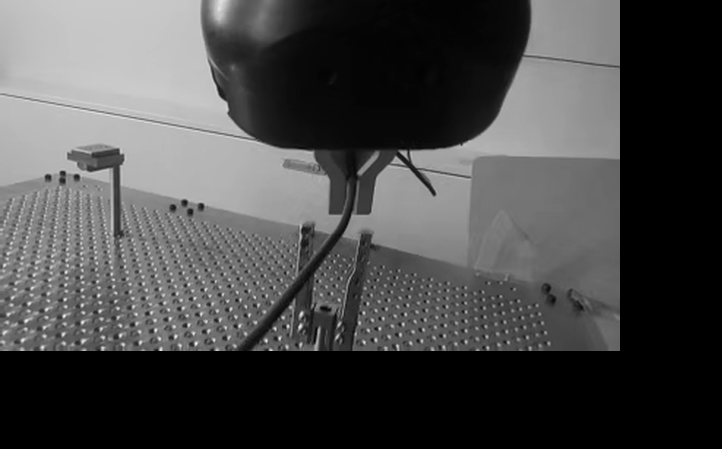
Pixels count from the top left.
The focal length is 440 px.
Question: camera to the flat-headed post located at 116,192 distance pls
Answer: Roughly 55cm.

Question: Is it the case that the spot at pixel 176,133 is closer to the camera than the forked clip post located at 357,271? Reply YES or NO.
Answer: NO.

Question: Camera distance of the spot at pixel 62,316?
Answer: Maybe 39cm.

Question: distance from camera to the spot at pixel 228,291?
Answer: The depth is 46cm.

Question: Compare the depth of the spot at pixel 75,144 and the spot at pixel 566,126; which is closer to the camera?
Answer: The spot at pixel 566,126, by the look of it.

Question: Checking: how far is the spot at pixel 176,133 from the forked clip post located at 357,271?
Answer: I get 109cm.

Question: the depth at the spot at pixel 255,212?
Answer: I'd say 118cm.

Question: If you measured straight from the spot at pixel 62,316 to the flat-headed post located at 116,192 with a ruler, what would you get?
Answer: About 19cm.

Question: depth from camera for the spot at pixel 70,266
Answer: Roughly 48cm.

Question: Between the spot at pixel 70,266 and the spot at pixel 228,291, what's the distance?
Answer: Just about 17cm.

